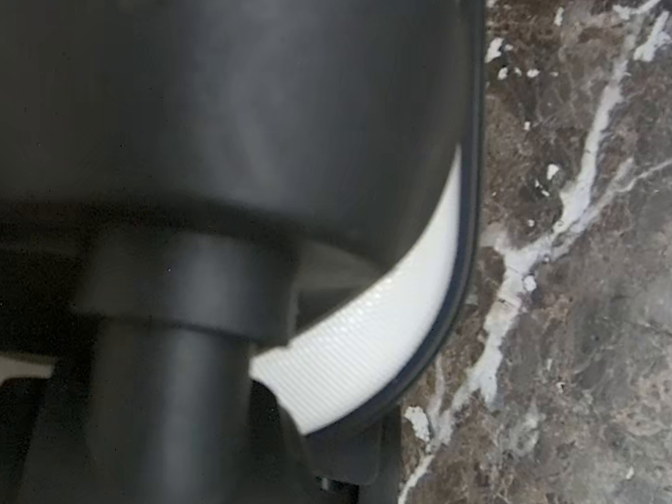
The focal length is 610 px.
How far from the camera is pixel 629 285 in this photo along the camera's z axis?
0.273 m

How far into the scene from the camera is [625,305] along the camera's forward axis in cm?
27.2

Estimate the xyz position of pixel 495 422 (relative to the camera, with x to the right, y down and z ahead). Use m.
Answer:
(0.054, 0.059, 0.267)

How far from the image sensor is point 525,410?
26.8 cm

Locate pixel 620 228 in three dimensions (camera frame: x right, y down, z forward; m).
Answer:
(0.098, -0.010, 0.276)

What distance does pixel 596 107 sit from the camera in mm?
283

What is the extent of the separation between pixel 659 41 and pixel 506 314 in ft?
0.375

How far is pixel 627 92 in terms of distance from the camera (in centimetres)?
28.3

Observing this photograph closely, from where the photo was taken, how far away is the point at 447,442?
10.49 inches

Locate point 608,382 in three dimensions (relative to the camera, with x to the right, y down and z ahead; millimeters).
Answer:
(90, 43, 269)

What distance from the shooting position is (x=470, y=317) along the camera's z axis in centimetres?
27.3

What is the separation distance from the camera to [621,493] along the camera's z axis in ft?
0.864

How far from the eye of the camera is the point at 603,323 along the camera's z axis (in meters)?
0.272
